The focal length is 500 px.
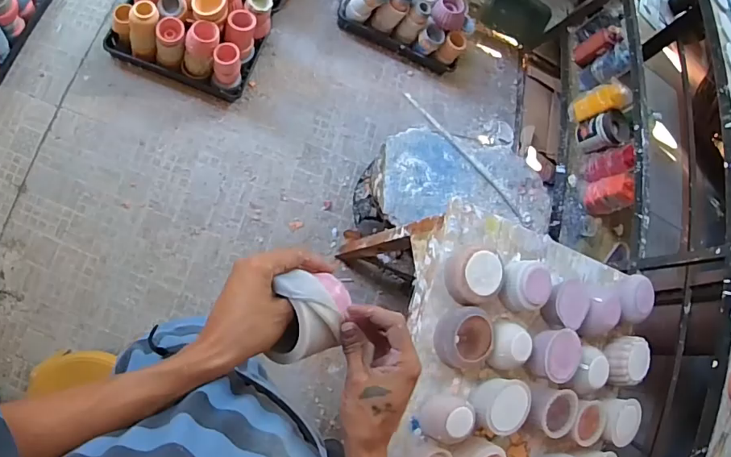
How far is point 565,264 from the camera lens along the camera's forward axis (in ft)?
3.274

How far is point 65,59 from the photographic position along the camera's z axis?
1.335 m

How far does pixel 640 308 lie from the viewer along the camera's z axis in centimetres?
97.1

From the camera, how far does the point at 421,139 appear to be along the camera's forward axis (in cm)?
134.9

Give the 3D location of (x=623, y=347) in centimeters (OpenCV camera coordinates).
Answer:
(57.8, 26.0, 95.4)

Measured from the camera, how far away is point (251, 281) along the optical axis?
0.414 metres

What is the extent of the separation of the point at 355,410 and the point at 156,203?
3.902 feet

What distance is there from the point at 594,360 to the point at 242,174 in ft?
3.753

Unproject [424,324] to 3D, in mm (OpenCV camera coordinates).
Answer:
(109, 168, 862)

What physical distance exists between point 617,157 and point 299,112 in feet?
3.569

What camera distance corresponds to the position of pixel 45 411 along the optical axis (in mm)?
309

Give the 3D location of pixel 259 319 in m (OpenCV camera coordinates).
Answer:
(-0.088, 0.077, 0.408)

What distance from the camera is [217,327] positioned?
39.9 cm

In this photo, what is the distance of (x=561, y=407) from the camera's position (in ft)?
2.809

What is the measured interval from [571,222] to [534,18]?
0.949 metres

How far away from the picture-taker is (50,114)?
50.66 inches
